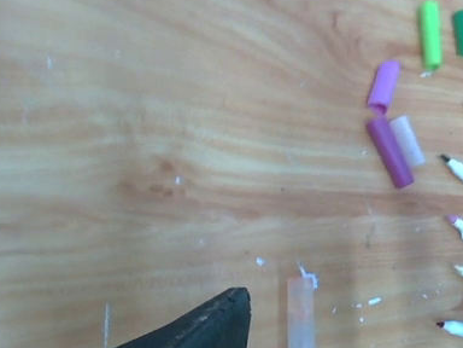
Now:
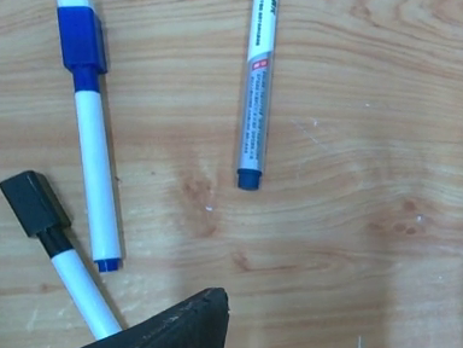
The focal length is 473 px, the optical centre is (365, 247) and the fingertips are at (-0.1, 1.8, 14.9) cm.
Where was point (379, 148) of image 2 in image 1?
[131, 101]
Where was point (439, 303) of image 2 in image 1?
[201, 269]
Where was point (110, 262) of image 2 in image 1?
out of view
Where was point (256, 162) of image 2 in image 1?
out of view
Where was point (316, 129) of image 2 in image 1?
[50, 69]
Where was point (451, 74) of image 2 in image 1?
[213, 39]
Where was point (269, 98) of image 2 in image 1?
out of view
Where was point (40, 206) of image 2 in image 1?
out of view
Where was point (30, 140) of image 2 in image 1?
out of view
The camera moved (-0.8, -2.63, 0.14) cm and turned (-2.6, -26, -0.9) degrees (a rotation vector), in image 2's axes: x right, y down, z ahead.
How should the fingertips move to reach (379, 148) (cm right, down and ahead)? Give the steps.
Match in image 1: (131, 101)
Lens distortion: small
Corrected for the turn = (131, 101) rotated by (2.6, 26, 0.9) degrees = (363, 92)
Disparity in y = 92 - 148 = -56 px
Pixels from centre = 92 - 247 = -155 px
Depth = (focal length * move down - pixels from centre * move ahead) / disparity = (473 * (-2.63) - (-155) * 0.14) / (-56) = (-1243.99 - (-21.7)) / (-56) = -1222.29 / (-56) = 21.8 cm
Right of the camera = (x - centre x) * depth / focal length = (379 - 365) * 21.8 / 473 = 0.6 cm
Down from the camera = (y - centre y) * depth / focal length = (148 - 247) * 21.8 / 473 = -4.6 cm
Offset = (right, down, depth) - fingertips = (0.6, -4.6, 21.8) - (-0.1, 1.8, 14.9) = (0.7, -6.4, 6.9) cm
Would the fingertips close on that exact spot? no
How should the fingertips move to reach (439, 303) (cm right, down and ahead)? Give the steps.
Match in image 1: (201, 269)
Lens distortion: small
Corrected for the turn = (201, 269) rotated by (2.6, 26, 0.9) degrees = (422, 246)
Disparity in y = 246 - 303 = -57 px
Pixels from centre = 246 - 247 = -1 px
Depth = (focal length * move down - pixels from centre * move ahead) / disparity = (473 * (-2.63) - (-1) * 0.14) / (-57) = (-1243.99 - (-0.14)) / (-57) = -1243.85 / (-57) = 21.8 cm
Right of the camera = (x - centre x) * depth / focal length = (439 - 365) * 21.8 / 473 = 3.4 cm
Down from the camera = (y - centre y) * depth / focal length = (303 - 247) * 21.8 / 473 = 2.6 cm
Offset = (right, down, depth) - fingertips = (3.4, 2.6, 21.8) - (-0.1, 1.8, 14.9) = (3.5, 0.8, 6.9) cm
Would the fingertips close on that exact spot? no
